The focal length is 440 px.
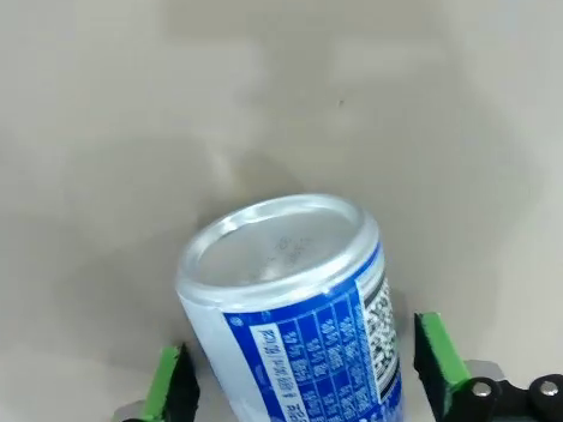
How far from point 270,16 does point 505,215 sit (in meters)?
0.102

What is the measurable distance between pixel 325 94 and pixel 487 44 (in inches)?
2.11

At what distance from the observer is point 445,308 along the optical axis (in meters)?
0.152

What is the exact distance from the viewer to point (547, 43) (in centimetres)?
11.6

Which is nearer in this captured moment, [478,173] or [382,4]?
[382,4]

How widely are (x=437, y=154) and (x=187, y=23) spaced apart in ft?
0.275

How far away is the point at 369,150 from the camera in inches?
5.02

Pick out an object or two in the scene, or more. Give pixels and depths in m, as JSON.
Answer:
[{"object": "can", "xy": [299, 325], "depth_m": 0.094}]

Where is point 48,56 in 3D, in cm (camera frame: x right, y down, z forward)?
(-6.9, -4.5, 11.0)

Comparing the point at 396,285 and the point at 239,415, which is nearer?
the point at 239,415

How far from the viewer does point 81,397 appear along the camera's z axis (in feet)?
0.525

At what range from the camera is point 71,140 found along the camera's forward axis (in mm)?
120

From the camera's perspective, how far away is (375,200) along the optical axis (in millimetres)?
134

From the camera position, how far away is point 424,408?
0.173 metres

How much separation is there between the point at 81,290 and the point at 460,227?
5.23 inches

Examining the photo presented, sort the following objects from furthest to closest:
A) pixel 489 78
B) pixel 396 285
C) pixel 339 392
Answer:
pixel 396 285 → pixel 489 78 → pixel 339 392

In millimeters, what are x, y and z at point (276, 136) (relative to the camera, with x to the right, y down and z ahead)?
(-1, -22, 124)

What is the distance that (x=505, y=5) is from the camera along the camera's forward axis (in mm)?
112
